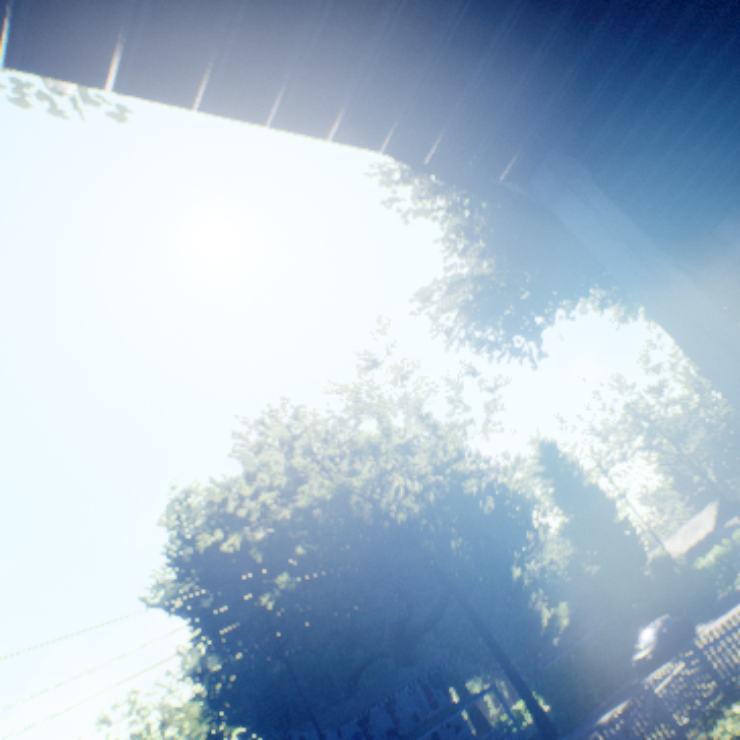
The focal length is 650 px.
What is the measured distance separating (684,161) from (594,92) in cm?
124

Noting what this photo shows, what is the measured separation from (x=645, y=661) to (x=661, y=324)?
33557 mm

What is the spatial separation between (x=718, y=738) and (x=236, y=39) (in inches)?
556

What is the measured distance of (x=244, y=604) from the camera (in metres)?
68.6

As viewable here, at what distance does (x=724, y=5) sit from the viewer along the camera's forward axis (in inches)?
111

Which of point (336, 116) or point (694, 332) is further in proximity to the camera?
point (694, 332)

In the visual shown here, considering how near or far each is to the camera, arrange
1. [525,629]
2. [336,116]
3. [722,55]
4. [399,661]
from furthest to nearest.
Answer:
[525,629] → [399,661] → [722,55] → [336,116]

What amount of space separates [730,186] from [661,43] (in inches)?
76.7

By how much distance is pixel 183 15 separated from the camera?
6.18 ft

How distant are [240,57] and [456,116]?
0.94 metres

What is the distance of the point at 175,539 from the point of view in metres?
75.2

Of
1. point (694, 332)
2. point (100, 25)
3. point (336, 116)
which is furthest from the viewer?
point (694, 332)

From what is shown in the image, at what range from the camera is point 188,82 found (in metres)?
2.04

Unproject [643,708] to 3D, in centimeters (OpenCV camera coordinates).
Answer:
(585, 718, 1317)

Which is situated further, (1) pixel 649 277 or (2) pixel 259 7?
(1) pixel 649 277

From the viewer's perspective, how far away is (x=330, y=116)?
2.35 m

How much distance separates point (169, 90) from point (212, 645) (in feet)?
237

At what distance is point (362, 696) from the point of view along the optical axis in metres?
52.6

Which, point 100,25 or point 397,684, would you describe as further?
point 397,684

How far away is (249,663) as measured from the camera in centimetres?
7134

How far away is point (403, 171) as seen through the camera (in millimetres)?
29193

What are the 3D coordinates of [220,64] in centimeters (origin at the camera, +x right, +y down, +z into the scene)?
(-43, -92, 203)

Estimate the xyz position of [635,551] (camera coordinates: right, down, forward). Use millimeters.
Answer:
(20936, 14236, 48468)
